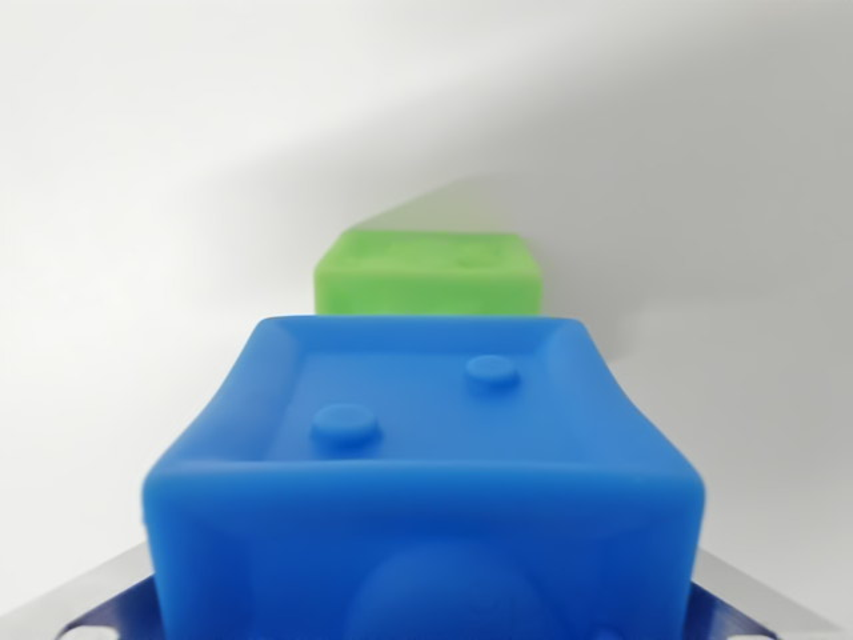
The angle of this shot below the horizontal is 73 deg.
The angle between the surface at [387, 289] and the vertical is 84 deg.
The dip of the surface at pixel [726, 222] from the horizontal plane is 0 deg.
